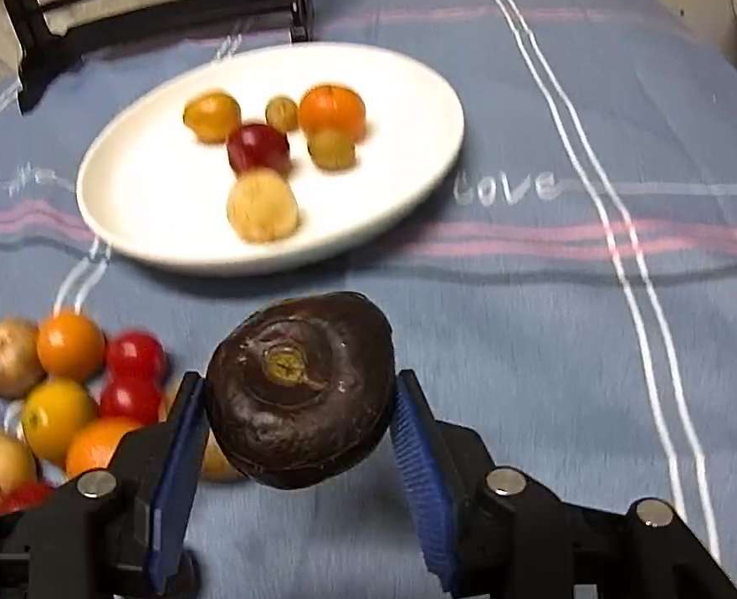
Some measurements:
How far back from the lens is the spot at pixel [561, 176]? (Unit: inches) A rough figure will do. Tell me briefly.

Somewhere near 11 inches.

The dark purple mangosteen at [302, 389] further away than the spot at pixel [234, 145]? Write 1 for yes and 0 for no.

0

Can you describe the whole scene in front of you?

A table is covered with a blue cloth that has white and pink stripes, and an oval-looking white plate on it holds several small fruits in orange, dark red, green and tan. More round red, orange and tan produce is piled at the lower left. In the foreground, my two gripper fingers with blue pads hold a dark brownish-purple fruit.

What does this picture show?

My gripper is holding a dark, round fruit that looks like a mangosteen above a table with a plate and a pile of other produce.

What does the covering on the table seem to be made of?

Woven fabric

